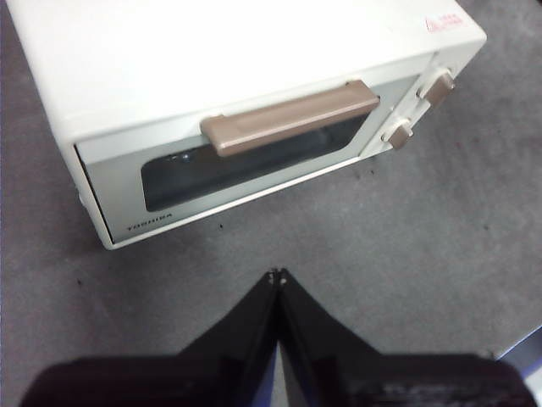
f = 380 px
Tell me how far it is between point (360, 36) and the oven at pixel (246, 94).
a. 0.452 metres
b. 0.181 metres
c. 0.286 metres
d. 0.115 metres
d. 0.115 metres
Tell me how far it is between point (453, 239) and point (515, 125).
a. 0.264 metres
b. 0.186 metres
a. 0.264 metres
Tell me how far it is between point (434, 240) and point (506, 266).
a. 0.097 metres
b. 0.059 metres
a. 0.097 metres
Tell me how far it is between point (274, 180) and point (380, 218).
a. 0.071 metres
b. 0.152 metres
b. 0.152 metres
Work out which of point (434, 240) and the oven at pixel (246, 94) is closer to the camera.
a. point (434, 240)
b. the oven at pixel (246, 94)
b. the oven at pixel (246, 94)
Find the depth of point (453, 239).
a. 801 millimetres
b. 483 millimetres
b. 483 millimetres
